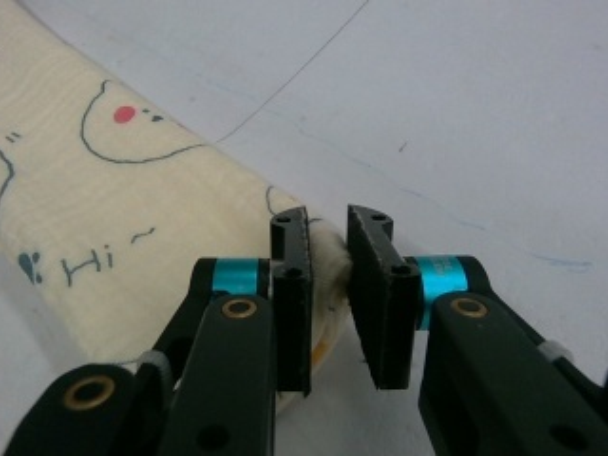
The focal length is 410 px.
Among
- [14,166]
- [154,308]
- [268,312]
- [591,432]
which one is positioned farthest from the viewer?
[14,166]

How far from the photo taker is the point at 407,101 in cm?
14.9

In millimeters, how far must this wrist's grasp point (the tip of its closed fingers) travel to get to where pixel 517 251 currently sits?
56

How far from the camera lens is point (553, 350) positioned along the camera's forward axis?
65 mm

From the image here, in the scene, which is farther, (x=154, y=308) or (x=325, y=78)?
(x=325, y=78)

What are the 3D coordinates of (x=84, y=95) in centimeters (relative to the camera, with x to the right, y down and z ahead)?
(-9.2, -5.5, 16.8)

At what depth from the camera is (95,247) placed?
0.112 m

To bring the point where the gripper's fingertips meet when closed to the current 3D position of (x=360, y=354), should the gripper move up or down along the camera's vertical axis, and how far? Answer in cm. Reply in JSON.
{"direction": "down", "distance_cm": 2.4}

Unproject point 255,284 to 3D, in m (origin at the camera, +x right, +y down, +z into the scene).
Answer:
(-0.010, 0.011, 0.082)

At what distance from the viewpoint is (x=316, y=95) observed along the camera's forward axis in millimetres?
157

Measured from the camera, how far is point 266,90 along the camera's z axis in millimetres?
163

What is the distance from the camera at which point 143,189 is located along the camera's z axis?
0.130 metres

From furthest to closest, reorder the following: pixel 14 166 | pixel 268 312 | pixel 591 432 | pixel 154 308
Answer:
1. pixel 14 166
2. pixel 154 308
3. pixel 268 312
4. pixel 591 432

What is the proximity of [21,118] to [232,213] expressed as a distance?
108mm

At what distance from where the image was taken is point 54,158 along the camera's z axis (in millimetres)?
144

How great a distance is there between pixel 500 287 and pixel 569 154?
50mm

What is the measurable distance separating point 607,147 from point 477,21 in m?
0.069

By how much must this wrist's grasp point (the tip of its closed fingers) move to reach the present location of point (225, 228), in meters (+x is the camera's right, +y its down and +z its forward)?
(-0.026, -0.006, 0.003)

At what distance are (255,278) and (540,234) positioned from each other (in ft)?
0.278

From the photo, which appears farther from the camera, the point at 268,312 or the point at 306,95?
the point at 306,95

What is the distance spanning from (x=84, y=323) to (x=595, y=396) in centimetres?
10.0

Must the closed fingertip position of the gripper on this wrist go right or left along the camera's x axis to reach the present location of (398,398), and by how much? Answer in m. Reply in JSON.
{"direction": "right", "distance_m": 0.020}

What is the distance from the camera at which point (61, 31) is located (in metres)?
0.211

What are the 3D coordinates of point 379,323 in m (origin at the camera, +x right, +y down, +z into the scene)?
(0.014, 0.018, 0.079)

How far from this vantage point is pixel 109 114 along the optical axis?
6.34 inches

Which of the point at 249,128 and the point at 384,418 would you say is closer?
the point at 384,418
